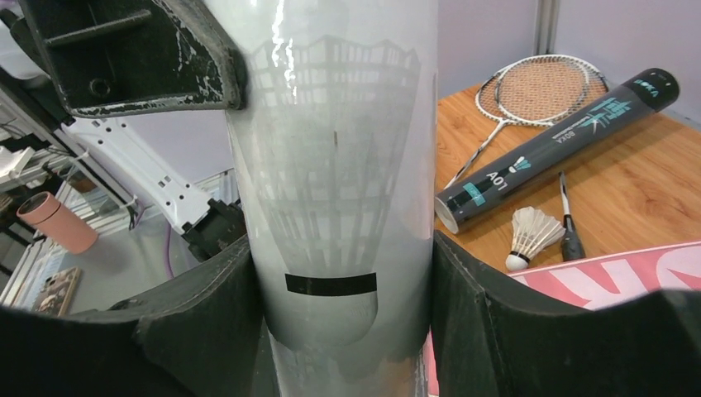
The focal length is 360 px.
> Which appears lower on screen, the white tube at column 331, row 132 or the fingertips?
The fingertips.
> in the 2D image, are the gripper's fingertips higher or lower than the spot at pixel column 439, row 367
Higher.
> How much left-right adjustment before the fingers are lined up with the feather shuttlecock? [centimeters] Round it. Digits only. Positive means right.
25
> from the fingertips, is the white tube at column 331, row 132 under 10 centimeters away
Yep.
